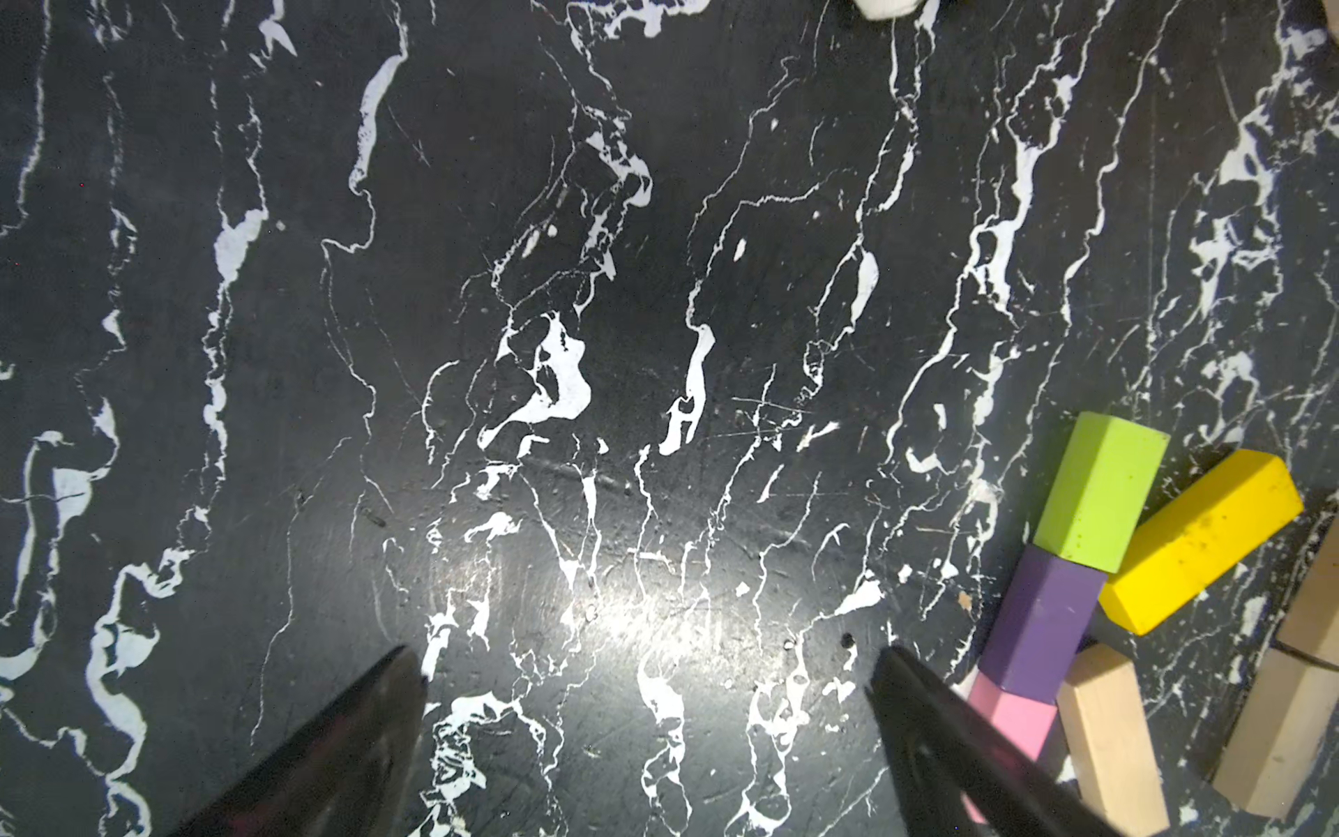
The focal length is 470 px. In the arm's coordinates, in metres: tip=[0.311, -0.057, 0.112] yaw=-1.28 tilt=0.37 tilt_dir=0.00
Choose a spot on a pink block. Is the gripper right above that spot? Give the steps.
Pink block: pixel (1020, 716)
Going straight down, the gripper lands at: (629, 509)
Gap right in the picture ≈ 0.174 m
Gap up in the picture ≈ -0.091 m
Picture right, in the arm's axes = (cos(yaw), sin(yaw)) = (cos(-1.28), sin(-1.28)) = (0.287, -0.958)
Picture up, in the arm's axes = (-sin(yaw), cos(yaw)) = (0.958, 0.287)
Move = gap right * picture right + gap up * picture up = 0.174 * (0.287, -0.958) + (-0.091) * (0.958, 0.287) = (-0.037, -0.193) m
Target = tip + move = (0.311, -0.057) + (-0.037, -0.193) = (0.274, -0.250) m
Length of the move = sqrt((-0.037)^2 + (-0.193)^2) = 0.197 m
Lined up (within 0.02 m)? 0.197 >= 0.02, so no
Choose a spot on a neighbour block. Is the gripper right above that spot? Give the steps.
Neighbour block: pixel (1099, 702)
Going straight down, the gripper lands at: (629, 509)
Gap right in the picture ≈ 0.214 m
Gap up in the picture ≈ -0.087 m
Picture right, in the arm's axes = (cos(yaw), sin(yaw)) = (cos(-1.28), sin(-1.28)) = (0.287, -0.958)
Picture up, in the arm's axes = (-sin(yaw), cos(yaw)) = (0.958, 0.287)
Move = gap right * picture right + gap up * picture up = 0.214 * (0.287, -0.958) + (-0.087) * (0.958, 0.287) = (-0.022, -0.230) m
Target = tip + move = (0.311, -0.057) + (-0.022, -0.230) = (0.289, -0.287) m
Length of the move = sqrt((-0.022)^2 + (-0.230)^2) = 0.231 m
Lined up (within 0.02 m)? 0.231 >= 0.02, so no
